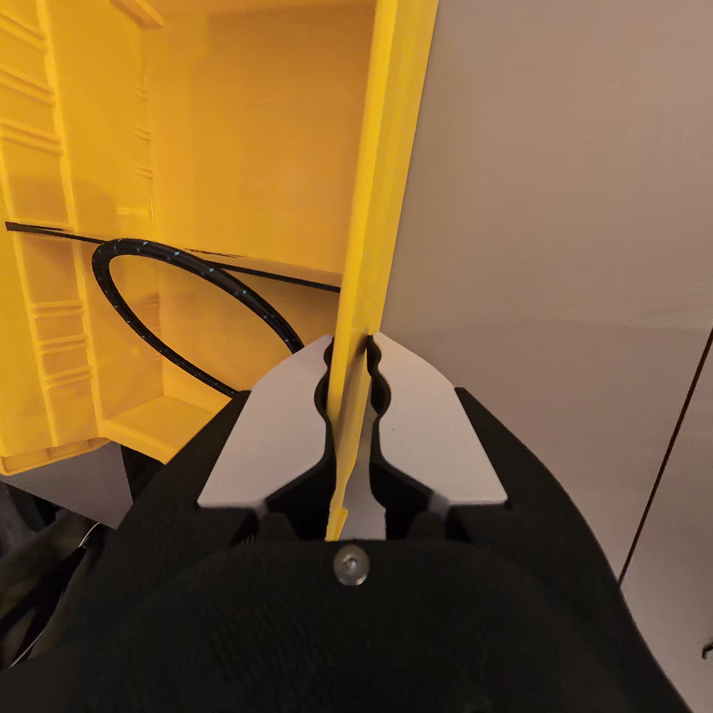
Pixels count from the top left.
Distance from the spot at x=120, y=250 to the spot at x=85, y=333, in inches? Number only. 4
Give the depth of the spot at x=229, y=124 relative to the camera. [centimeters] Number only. 18
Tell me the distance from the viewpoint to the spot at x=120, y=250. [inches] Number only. 5
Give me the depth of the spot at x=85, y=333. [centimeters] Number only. 20
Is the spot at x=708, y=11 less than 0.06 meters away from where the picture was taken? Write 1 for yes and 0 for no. 0
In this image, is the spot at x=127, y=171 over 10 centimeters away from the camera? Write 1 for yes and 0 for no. 1
